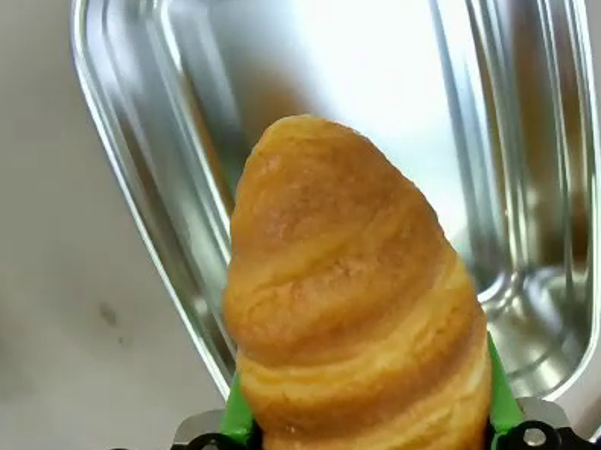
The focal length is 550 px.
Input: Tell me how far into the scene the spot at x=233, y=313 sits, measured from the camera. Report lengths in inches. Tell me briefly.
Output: Depth: 4.1 inches.
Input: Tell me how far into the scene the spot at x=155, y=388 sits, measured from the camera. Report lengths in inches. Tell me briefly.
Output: Depth: 9.2 inches.
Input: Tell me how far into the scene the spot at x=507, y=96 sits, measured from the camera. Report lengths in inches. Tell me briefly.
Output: Depth: 7.2 inches.
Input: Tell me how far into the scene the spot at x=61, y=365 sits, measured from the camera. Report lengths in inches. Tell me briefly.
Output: Depth: 8.8 inches.
